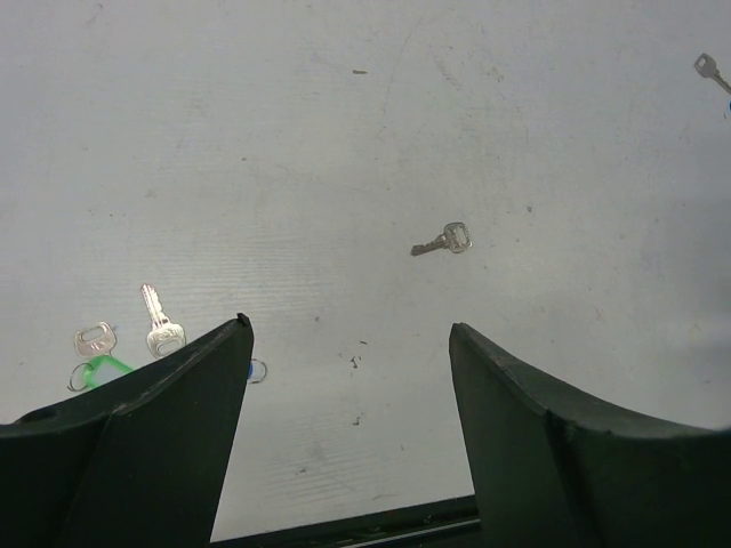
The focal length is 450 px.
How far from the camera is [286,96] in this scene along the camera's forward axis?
1.169ft

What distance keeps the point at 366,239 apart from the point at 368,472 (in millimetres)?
173

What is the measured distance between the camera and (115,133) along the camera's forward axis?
0.33 m

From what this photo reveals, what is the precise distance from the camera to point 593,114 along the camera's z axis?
0.42 m

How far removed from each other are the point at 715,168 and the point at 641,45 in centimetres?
14.3

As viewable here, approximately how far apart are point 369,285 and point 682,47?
0.42 meters

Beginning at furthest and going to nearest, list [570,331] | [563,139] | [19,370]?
[563,139] > [570,331] > [19,370]

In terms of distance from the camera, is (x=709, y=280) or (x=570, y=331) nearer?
(x=570, y=331)

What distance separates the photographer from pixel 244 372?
0.485 ft

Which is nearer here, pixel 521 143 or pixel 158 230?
pixel 158 230

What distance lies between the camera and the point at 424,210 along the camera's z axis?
1.196 ft

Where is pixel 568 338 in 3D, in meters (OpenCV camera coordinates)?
(0.171, 0.049, 0.373)

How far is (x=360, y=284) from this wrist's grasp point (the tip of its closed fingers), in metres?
0.20

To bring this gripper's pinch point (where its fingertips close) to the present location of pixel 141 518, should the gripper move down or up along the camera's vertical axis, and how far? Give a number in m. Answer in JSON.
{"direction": "down", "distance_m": 0.026}

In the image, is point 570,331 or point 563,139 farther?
point 563,139

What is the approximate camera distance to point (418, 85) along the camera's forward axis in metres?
0.38

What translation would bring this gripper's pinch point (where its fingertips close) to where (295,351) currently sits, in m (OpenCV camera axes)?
(-0.044, 0.035, 0.176)

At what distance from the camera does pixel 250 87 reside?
35.2cm

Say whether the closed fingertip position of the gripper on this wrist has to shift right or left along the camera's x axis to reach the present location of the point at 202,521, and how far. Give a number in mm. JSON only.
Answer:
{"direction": "left", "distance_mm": 34}

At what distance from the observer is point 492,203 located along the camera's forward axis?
0.38m

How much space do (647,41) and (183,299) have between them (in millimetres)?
500

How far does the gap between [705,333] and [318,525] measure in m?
0.37

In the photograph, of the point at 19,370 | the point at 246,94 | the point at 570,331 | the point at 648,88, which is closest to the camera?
the point at 19,370

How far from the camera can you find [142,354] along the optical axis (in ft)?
1.00

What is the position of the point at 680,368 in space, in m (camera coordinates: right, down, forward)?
(0.279, 0.078, 0.391)

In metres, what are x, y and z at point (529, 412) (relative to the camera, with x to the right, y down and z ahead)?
(0.029, 0.023, 0.077)

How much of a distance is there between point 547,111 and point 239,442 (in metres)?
0.38
